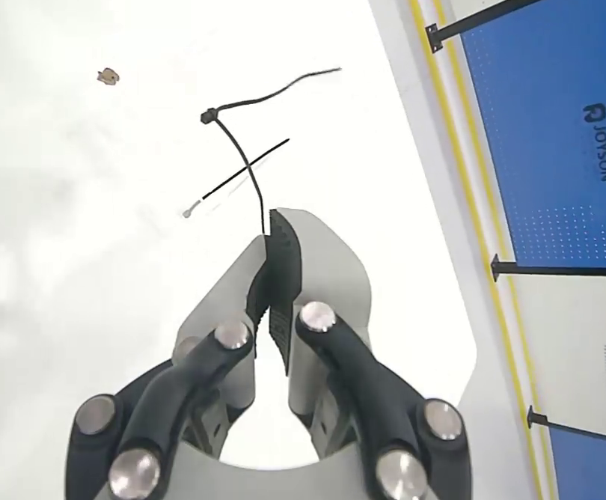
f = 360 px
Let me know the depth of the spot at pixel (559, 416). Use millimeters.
2861 mm.
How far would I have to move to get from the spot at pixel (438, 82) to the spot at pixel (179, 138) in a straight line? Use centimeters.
208.2 cm.
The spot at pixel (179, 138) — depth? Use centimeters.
26.6 cm.
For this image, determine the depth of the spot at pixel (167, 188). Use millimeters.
261 mm.
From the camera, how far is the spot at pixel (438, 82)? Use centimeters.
196.7 cm.
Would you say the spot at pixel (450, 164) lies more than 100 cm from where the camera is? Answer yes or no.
Yes.
